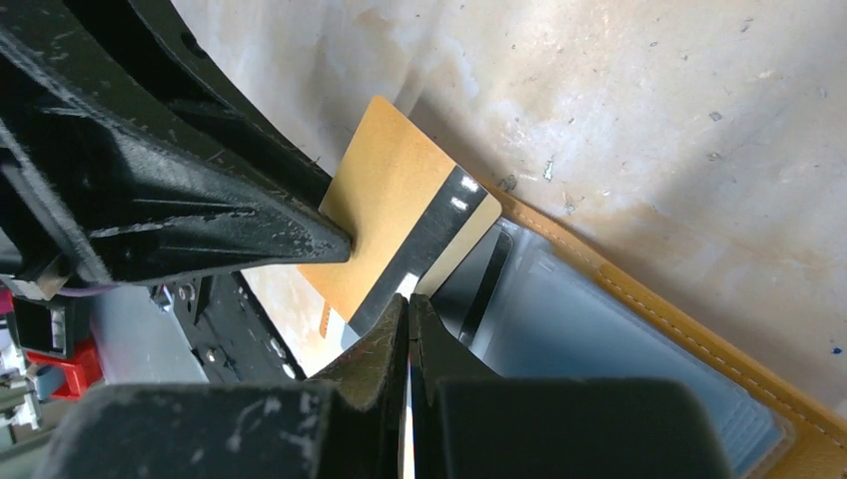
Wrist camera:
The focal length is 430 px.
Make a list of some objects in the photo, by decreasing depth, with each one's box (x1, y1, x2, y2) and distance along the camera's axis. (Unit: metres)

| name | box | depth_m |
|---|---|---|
| red plastic object | [26, 338, 103, 400] | 0.669 |
| brown leather wallet | [488, 188, 847, 478] | 0.088 |

